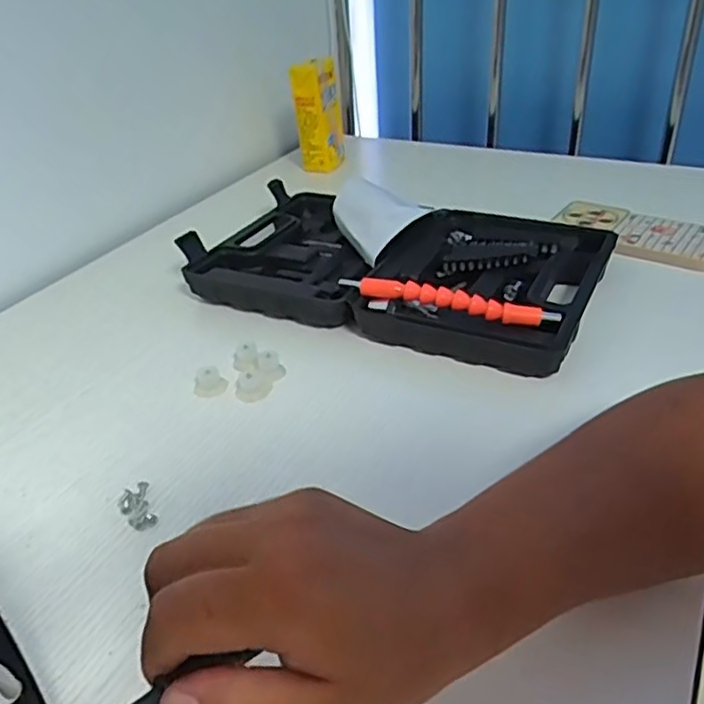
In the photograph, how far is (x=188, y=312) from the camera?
0.596 m

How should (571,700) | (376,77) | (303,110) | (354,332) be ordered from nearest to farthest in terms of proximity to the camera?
(571,700), (354,332), (303,110), (376,77)

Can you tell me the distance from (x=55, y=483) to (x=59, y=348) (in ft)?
0.604

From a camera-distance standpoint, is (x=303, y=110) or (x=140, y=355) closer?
(x=140, y=355)

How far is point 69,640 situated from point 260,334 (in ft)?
0.916

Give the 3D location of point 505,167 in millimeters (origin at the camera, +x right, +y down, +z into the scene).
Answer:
(225, -271, 968)

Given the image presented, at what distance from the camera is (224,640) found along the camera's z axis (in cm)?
19.2

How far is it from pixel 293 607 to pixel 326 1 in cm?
102.3

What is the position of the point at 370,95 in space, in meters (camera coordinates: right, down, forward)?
(0.032, -0.455, 1.170)

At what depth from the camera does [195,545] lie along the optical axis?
0.214 meters

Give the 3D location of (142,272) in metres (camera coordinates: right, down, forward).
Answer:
(-0.216, -0.082, 0.680)

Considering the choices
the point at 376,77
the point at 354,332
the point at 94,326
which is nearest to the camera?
the point at 354,332

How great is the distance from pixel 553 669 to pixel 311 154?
0.739 metres

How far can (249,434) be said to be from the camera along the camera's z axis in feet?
1.475

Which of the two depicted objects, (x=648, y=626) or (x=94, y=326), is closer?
(x=648, y=626)

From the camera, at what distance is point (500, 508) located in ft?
0.869

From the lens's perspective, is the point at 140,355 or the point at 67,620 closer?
the point at 67,620

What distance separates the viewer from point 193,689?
7.75 inches

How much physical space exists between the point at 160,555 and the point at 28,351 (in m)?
0.418

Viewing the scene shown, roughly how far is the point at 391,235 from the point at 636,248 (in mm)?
233

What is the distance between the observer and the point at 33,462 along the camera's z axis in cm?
43.7

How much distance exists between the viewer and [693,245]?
618mm

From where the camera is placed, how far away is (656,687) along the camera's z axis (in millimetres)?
291
